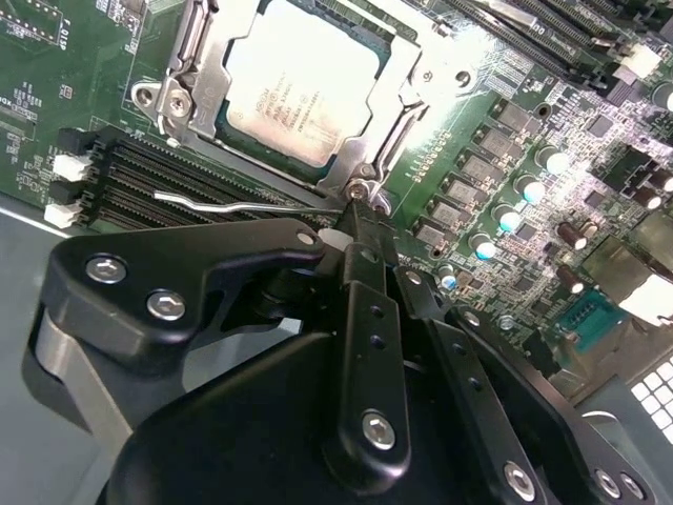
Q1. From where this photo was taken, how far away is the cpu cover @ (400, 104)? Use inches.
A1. 5.5 in

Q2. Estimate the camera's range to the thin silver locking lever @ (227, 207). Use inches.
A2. 6.3 in

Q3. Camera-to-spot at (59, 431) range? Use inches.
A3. 9.6 in

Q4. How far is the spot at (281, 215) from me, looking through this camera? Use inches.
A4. 6.6 in

